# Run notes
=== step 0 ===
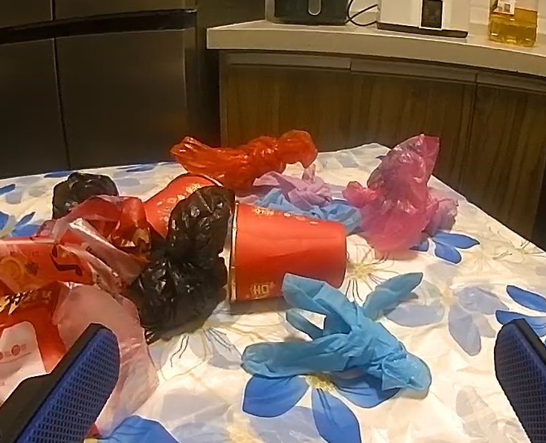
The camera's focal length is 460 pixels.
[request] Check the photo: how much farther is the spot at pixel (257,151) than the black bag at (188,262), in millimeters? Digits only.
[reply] 190
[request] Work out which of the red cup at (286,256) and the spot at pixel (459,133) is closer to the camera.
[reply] red cup at (286,256)
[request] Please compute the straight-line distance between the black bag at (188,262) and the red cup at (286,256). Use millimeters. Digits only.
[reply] 69
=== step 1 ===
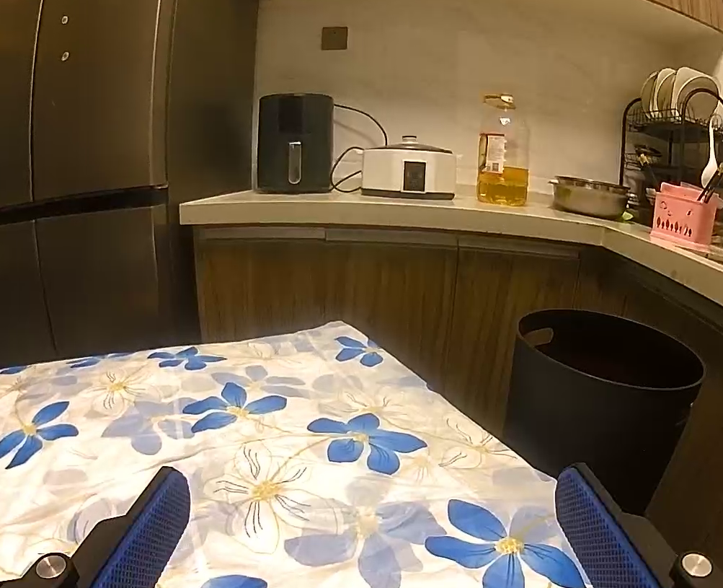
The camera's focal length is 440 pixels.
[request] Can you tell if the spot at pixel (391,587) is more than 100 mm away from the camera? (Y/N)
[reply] Y
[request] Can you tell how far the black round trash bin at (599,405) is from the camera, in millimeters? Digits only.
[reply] 345
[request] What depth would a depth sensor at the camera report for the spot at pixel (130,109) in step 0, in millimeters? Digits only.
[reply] 1025
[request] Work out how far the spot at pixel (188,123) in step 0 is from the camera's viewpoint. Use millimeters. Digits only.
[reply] 1017
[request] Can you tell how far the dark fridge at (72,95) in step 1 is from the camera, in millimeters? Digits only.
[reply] 783
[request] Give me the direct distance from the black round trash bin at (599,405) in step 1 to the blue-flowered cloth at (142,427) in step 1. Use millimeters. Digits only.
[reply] 414
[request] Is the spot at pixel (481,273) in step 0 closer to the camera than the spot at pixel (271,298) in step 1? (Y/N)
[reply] Y
